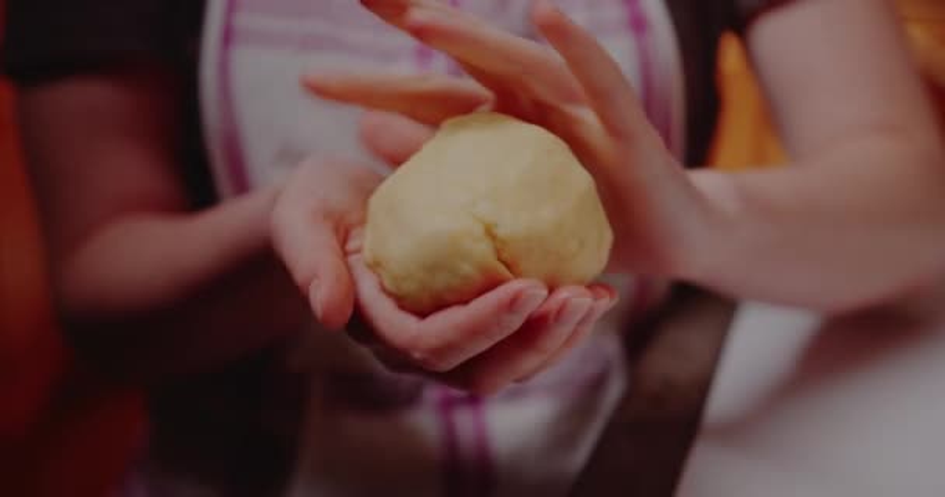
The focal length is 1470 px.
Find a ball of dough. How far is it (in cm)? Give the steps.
Pixel: (485, 215)
Edge pixels: (364, 239), (594, 193)
Size in the image = √((594 − 364)² + (239 − 193)²) = 235 px
True size ≈ 9.8 cm
Depth = focal length × true size / size in the image = 1470 × 9.8 / 235 = 61.3 cm
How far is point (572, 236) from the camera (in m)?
0.612
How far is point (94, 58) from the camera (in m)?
0.881
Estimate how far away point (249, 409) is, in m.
0.907
